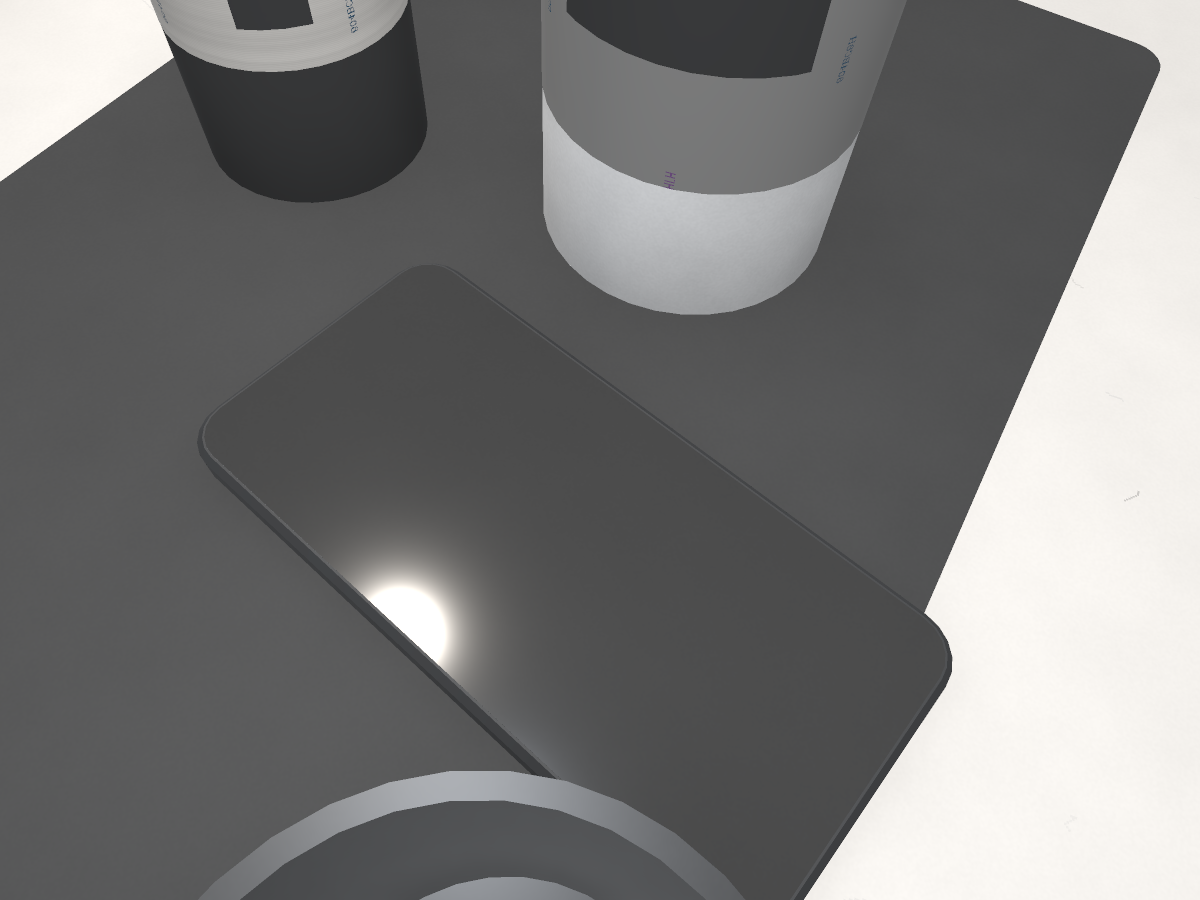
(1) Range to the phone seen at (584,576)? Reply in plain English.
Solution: From the viewpoint of this photo, the phone seen at (584,576) is 18.1 cm away.
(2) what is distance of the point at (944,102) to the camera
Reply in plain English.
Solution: The photo places the point at (944,102) at a depth of 27.5 cm.
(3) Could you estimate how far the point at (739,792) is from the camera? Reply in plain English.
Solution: The depth of the point at (739,792) is 16.1 cm.
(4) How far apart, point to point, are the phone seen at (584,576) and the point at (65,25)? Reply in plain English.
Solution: Measured point to point, the phone seen at (584,576) and the point at (65,25) are 24.0 cm apart.
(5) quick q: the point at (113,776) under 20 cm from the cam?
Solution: yes
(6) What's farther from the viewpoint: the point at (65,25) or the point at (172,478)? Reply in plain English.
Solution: In this photo, of the point at (65,25) and the point at (172,478), the more distant one is the point at (65,25).
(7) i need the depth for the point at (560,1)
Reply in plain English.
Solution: From where the picture was taken, the point at (560,1) is about 17.7 cm away.
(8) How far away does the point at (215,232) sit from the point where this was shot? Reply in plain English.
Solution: The photo places the point at (215,232) at a depth of 23.4 cm.
